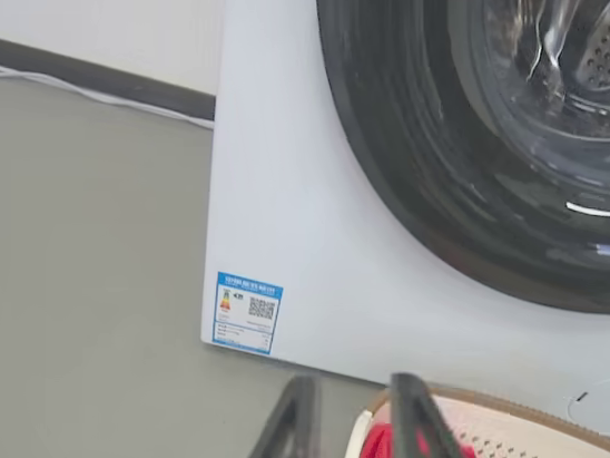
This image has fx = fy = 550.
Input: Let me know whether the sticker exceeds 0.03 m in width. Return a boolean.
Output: True
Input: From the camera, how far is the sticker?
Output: Roughly 0.551 m.
